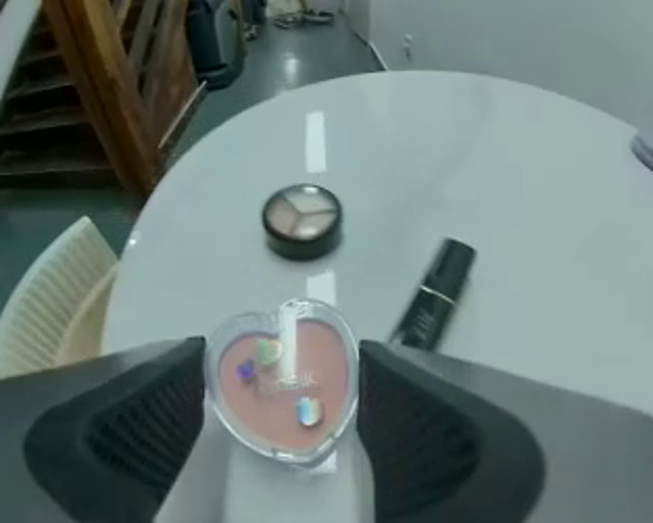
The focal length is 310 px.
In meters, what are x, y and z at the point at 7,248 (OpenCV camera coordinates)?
(-1.541, 0.024, 1.117)

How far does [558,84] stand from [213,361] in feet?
2.489

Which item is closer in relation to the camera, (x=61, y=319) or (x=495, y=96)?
(x=61, y=319)

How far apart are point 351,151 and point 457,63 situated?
1007 mm

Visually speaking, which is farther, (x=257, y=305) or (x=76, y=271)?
(x=76, y=271)

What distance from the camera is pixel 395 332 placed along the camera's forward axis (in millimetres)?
138

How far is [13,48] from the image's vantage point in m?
1.261

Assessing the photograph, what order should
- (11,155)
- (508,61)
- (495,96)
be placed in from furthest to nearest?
(11,155)
(508,61)
(495,96)

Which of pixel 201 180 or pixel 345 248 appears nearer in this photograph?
pixel 345 248

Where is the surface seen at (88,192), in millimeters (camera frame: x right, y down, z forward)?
(-1233, -311, 1350)

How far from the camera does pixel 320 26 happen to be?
10.570ft

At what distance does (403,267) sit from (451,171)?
0.335 ft

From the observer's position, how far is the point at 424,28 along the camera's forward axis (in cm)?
115.9

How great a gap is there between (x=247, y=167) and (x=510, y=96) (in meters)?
0.311

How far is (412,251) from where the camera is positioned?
18.7 centimetres

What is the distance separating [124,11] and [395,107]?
1.253m

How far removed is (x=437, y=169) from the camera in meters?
0.234

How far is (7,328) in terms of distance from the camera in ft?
0.687

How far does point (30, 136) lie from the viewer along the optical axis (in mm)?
1299

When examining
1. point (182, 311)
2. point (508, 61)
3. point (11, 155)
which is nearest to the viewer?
point (182, 311)

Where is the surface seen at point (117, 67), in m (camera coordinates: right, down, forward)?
(-0.704, -0.633, 0.795)

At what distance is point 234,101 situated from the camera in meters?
1.927

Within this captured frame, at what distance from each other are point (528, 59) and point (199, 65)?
83.17 inches
